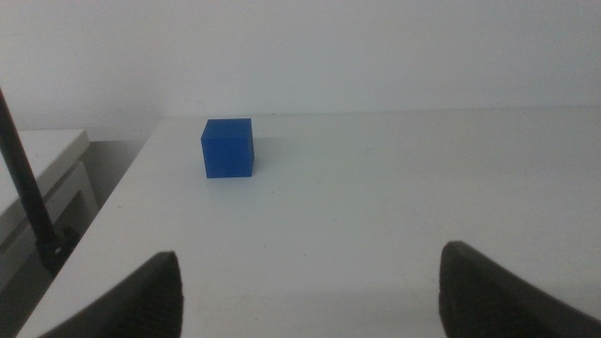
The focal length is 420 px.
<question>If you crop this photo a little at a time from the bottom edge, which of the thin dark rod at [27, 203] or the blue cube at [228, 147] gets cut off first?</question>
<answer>the thin dark rod</answer>
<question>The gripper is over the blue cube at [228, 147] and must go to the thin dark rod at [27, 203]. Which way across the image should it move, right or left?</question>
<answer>left</answer>
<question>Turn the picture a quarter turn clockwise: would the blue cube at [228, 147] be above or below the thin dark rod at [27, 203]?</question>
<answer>below</answer>
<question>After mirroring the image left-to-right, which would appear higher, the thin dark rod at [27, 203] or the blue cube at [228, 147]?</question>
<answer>the blue cube</answer>
